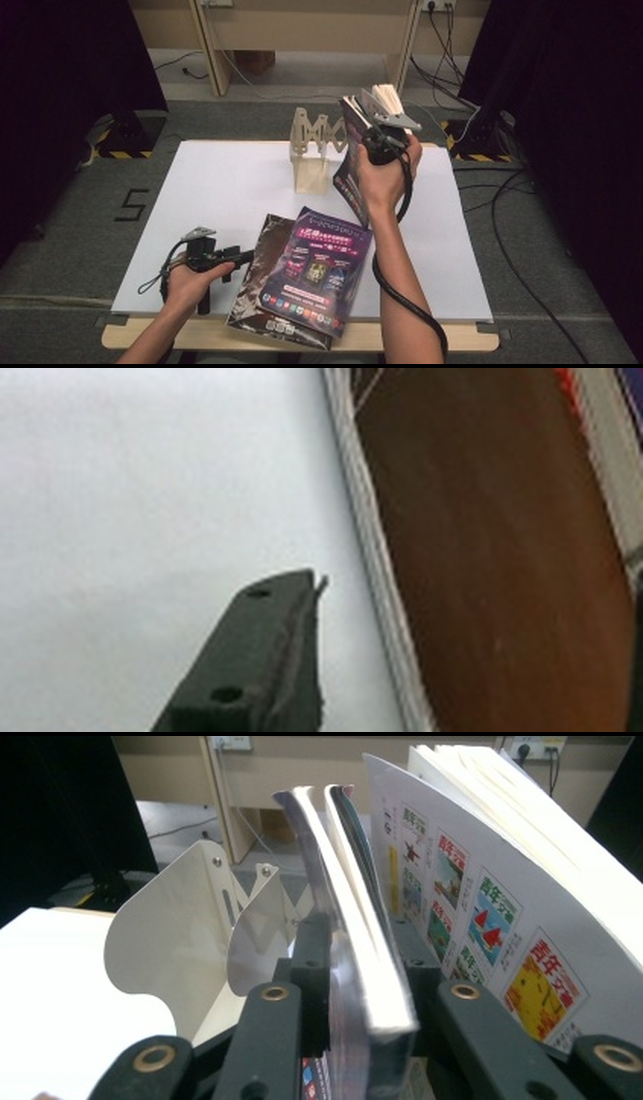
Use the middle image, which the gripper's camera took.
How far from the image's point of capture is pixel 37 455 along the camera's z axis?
14.4 cm

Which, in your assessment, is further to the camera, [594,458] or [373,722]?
[594,458]

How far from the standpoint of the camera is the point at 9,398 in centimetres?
14.8

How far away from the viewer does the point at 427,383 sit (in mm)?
180

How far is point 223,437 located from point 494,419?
66 millimetres

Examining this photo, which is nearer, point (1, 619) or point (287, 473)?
point (1, 619)

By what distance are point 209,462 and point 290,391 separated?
0.095 feet

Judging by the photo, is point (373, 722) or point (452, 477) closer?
point (373, 722)

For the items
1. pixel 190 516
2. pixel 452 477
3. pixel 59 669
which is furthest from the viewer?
pixel 452 477

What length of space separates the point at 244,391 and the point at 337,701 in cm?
7.1

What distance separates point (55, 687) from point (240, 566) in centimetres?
3.9

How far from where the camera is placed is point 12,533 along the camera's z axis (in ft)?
0.44

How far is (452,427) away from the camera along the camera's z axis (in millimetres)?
176

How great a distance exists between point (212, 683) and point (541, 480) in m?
0.12

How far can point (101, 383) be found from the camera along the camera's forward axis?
0.16 m

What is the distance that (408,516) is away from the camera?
158 millimetres

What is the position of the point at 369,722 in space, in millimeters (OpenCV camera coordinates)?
(9, 31, 137)

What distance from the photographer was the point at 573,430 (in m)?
0.19

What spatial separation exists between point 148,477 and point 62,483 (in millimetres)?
15

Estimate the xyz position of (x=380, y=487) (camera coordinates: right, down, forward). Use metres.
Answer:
(0.012, -0.013, 0.158)

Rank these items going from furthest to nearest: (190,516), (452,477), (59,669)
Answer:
(452,477) > (190,516) > (59,669)

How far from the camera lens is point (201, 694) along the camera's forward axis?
74 mm

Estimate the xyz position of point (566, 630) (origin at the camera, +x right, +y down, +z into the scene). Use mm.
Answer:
(52, 17, 158)
